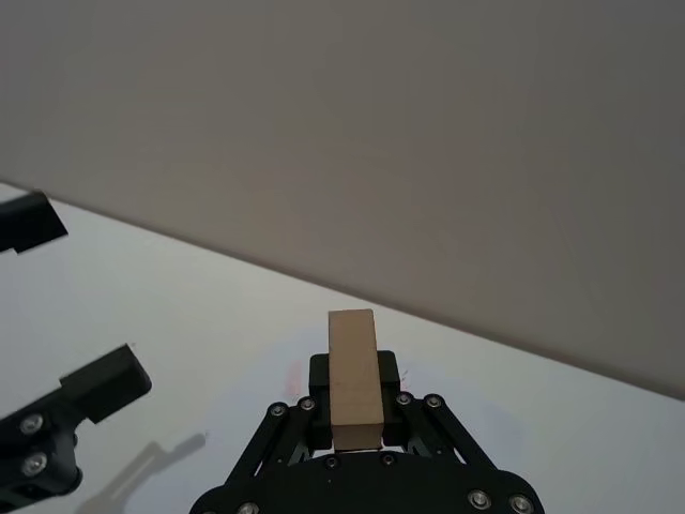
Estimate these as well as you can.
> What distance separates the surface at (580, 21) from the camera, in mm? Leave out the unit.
221
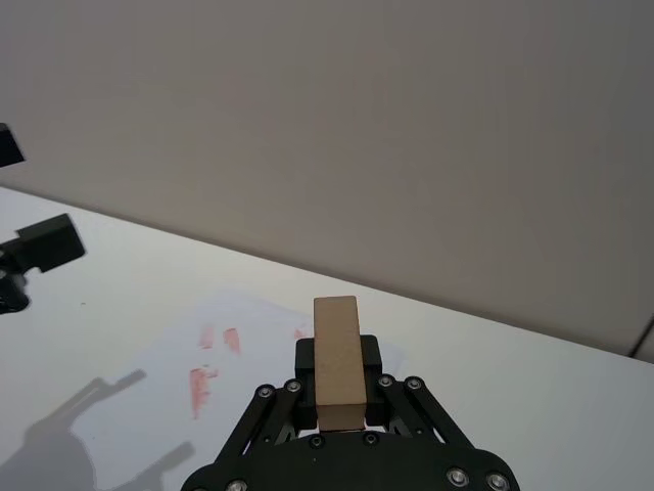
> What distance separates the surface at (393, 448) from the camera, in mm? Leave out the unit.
115
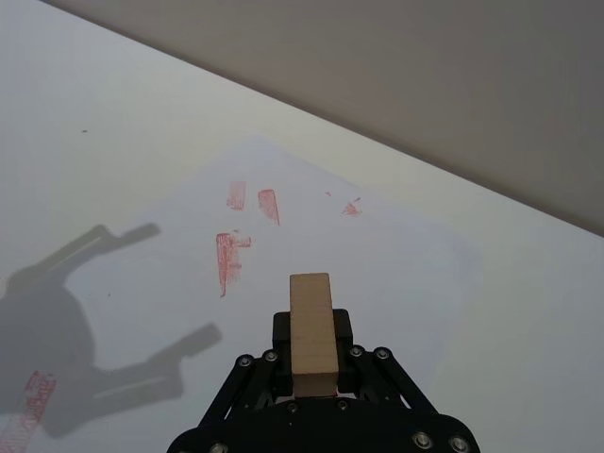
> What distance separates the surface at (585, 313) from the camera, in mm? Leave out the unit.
240
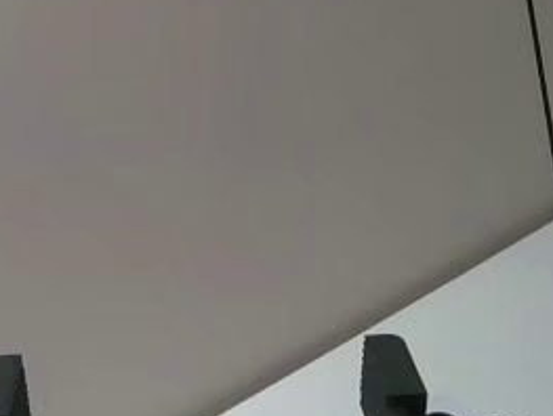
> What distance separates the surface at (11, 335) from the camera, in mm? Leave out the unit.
398
